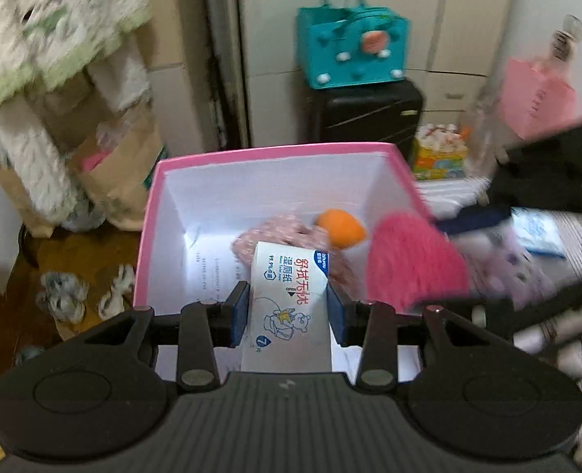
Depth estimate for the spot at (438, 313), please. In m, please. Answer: 0.094 meters.
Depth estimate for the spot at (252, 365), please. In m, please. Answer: 0.137 meters.
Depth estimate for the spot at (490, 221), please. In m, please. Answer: 0.139 meters.
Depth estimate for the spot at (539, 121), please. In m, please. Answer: 0.729 meters.
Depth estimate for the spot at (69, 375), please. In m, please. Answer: 0.050 meters.
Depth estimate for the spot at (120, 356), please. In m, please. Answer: 0.063 meters.
